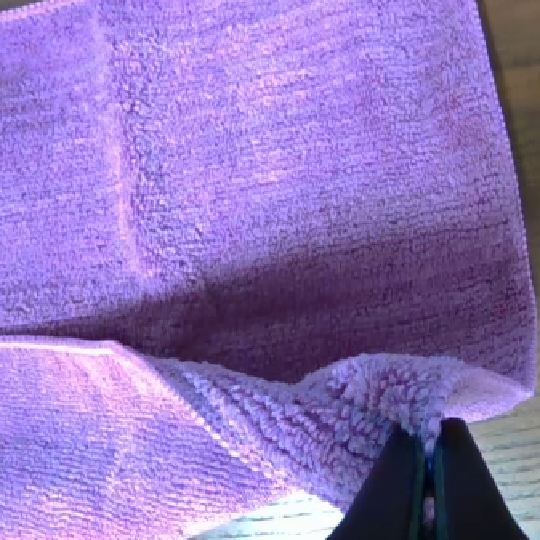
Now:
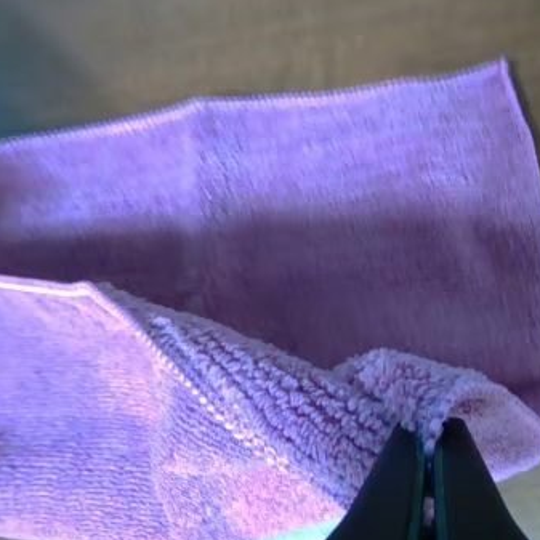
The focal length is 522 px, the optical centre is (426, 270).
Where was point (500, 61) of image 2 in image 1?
out of view
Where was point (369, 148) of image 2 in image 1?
[299, 20]
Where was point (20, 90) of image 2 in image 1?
out of view
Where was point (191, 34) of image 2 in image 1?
out of view
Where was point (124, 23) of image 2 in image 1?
out of view
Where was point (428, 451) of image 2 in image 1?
on the gripper
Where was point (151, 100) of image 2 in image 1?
out of view
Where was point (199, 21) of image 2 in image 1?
out of view
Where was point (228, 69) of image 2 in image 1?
out of view
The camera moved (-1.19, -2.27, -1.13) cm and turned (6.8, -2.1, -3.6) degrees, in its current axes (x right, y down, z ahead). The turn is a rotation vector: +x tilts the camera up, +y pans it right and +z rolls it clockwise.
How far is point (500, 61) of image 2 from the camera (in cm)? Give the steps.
Match in image 1: out of view, so can't triangulate
Estimated depth ≈ 22.4 cm
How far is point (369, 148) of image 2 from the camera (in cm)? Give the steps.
Match in image 1: (299, 20)
Lens distortion: small
With the camera's turn undone = (299, 20) rotated by (-6.8, 2.1, 3.6) degrees = (338, 88)
Disparity in y = 88 − 148 = -60 px
Pixels from centre = 88 − 270 = -182 px
Depth = (focal length × move down − pixels from centre × move ahead) / disparity = (522 × (-2.27) − (-182) × (-1.13)) / (-60) = (-1184.94 − 205.66) / (-60) = -1390.6 / (-60) = 23.2 cm
